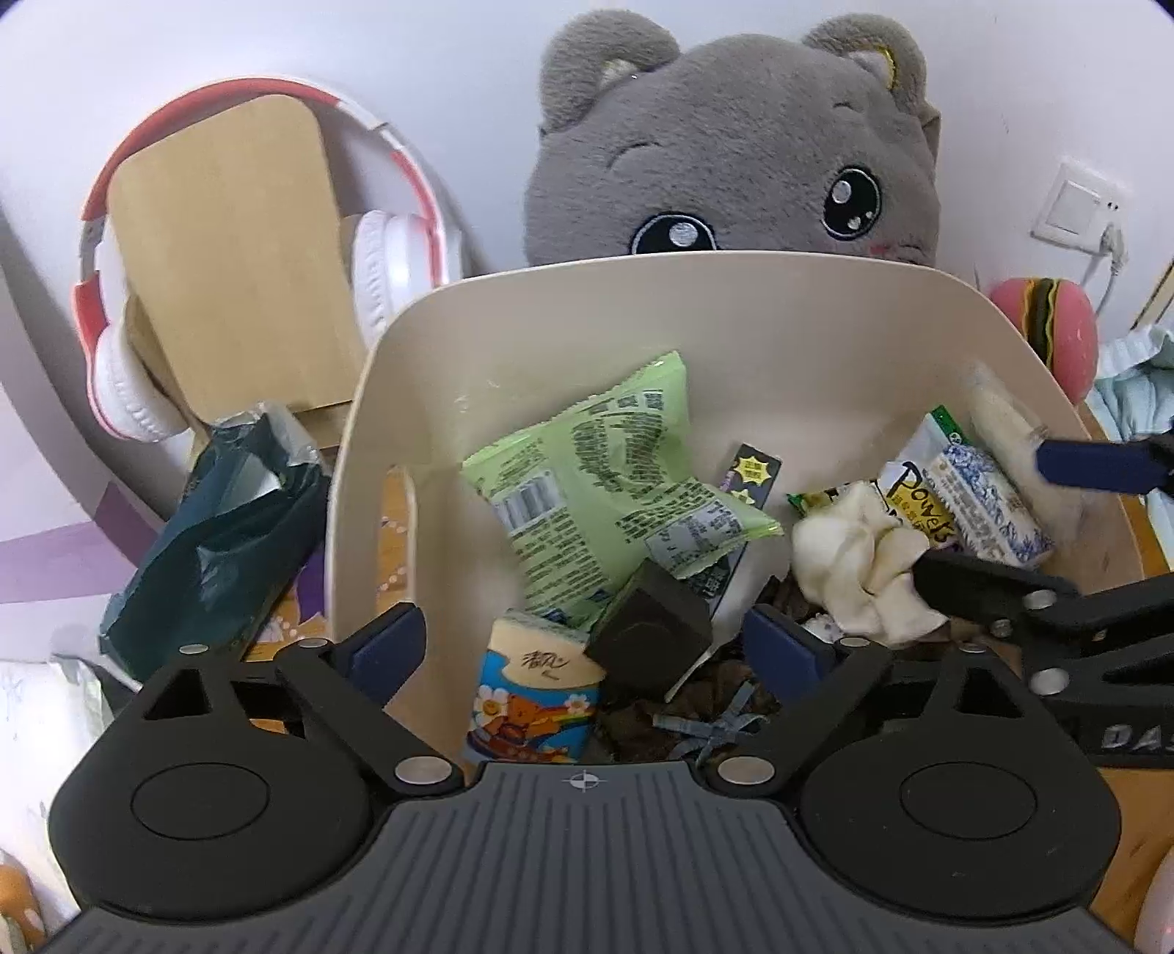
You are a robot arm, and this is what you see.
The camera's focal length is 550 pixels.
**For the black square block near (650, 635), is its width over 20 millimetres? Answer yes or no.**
Yes

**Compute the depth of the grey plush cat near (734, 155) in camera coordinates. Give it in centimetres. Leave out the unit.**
20.8

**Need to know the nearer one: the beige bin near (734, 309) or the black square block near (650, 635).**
black square block

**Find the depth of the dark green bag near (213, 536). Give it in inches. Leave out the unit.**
8.4

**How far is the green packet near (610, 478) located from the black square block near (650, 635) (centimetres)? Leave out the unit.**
6.9

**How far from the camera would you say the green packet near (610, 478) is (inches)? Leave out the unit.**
8.5

